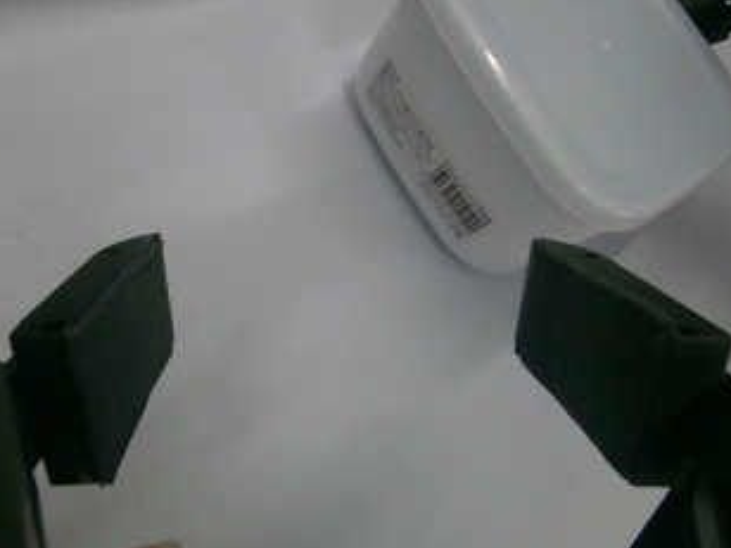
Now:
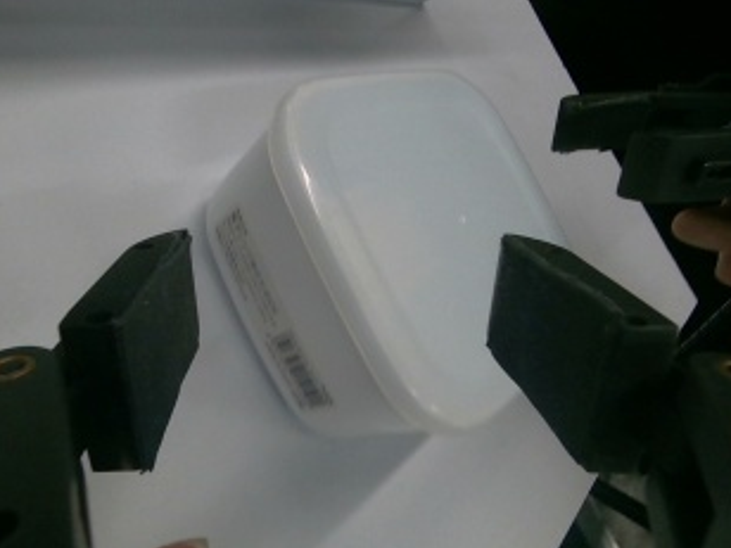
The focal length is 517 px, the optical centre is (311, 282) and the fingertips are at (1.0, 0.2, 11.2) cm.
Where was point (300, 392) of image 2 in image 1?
[457, 222]
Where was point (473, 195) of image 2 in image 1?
[614, 20]
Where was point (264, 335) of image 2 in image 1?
[419, 175]
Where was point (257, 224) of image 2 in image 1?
[409, 65]
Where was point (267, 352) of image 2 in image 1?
[421, 191]
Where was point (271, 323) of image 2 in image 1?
[427, 161]
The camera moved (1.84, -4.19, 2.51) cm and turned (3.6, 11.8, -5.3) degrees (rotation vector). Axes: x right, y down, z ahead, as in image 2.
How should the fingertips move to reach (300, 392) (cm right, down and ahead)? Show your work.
In image 1: (457, 222)
Lens distortion: small
Corrected for the turn = (457, 222) rotated by (-3.6, -11.8, 5.3) degrees = (350, 265)
Shift in y = 265 - 392 = -127 px
Pixels from centre = 265 - 282 = -17 px
Depth = (focal length · move down - pixels from centre · move ahead) / shift = (517 · (-4.19) - (-17) · 2.51) / (-127) = (-2166.23 - (-42.67)) / (-127) = -2123.56 / (-127) = 16.7 cm
Right of the camera = (x - centre x) · depth / focal length = (300 - 311) · 16.7 / 517 = -0.4 cm
Down from the camera = (y - centre y) · depth / focal length = (392 - 282) · 16.7 / 517 = 3.6 cm
Offset = (right, down, depth) - fingertips = (-0.4, 3.6, 16.7) - (1.0, 0.2, 11.2) = (-1.4, 3.4, 5.5) cm
Would closing now pinch that exact spot? no
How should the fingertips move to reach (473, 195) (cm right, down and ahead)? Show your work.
In image 1: (614, 20)
Lens distortion: small
Corrected for the turn = (614, 20) rotated by (-3.6, -11.8, 5.3) degrees = (497, 102)
Shift in y = 102 - 195 = -93 px
Pixels from centre = 102 - 282 = -180 px
Depth = (focal length · move down - pixels from centre · move ahead) / shift = (517 · (-4.19) - (-180) · 2.51) / (-93) = (-2166.23 - (-451.8)) / (-93) = -1714.43 / (-93) = 18.4 cm
Right of the camera = (x - centre x) · depth / focal length = (473 - 311) · 18.4 / 517 = 5.8 cm
Down from the camera = (y - centre y) · depth / focal length = (195 - 282) · 18.4 / 517 = -3.1 cm
Offset = (right, down, depth) - fingertips = (5.8, -3.1, 18.4) - (1.0, 0.2, 11.2) = (4.8, -3.3, 7.2) cm
Would closing now pinch that exact spot? no
